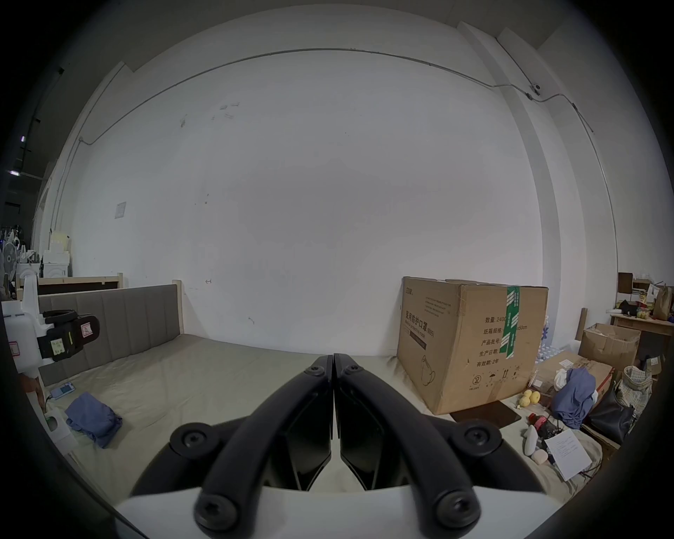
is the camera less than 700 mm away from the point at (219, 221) nope
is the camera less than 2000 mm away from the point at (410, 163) yep
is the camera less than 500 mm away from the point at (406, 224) nope
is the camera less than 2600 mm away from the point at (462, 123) yep
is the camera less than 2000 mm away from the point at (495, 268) yep
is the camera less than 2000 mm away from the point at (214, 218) yep
